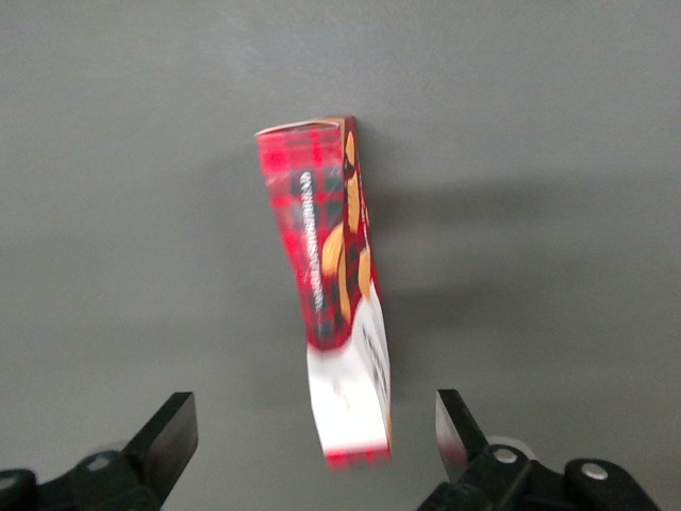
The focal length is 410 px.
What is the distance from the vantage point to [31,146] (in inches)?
11.71

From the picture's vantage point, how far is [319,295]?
21.6 cm

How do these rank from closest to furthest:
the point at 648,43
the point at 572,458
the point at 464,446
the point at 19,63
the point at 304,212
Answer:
the point at 464,446
the point at 304,212
the point at 648,43
the point at 19,63
the point at 572,458

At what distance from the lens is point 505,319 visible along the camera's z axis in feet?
1.063

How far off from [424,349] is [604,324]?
142mm

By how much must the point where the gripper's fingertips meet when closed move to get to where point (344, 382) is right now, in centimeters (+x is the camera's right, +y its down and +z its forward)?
(1.3, 1.9, 7.8)

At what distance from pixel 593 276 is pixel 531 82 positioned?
149 millimetres

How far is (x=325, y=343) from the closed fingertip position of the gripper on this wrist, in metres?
0.066

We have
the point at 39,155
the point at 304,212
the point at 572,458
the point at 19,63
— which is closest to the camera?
the point at 304,212

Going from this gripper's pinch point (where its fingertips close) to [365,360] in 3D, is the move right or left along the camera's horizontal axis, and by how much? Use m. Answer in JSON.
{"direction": "right", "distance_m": 0.025}

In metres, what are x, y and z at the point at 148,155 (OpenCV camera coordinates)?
(-0.140, -0.076, 0.296)

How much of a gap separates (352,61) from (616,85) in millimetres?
172

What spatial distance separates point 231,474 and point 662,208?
16.65 inches

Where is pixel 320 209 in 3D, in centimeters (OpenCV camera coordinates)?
(-1.1, -2.5, 20.2)

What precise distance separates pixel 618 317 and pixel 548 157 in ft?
0.465

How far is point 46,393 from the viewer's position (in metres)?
0.371

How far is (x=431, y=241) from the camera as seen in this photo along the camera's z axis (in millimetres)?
306

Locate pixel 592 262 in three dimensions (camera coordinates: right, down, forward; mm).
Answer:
(185, 1, 306)

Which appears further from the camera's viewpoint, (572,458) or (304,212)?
(572,458)

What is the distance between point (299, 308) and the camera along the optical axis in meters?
0.331

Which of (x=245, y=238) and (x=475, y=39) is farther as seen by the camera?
(x=245, y=238)

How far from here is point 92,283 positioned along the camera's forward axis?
13.07 inches

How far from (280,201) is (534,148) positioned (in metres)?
0.187

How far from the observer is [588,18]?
0.255 metres

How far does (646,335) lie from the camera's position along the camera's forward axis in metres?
0.323

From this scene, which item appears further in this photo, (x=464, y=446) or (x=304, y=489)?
(x=304, y=489)

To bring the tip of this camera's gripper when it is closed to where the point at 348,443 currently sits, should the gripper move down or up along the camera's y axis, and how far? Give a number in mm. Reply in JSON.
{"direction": "down", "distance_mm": 61}
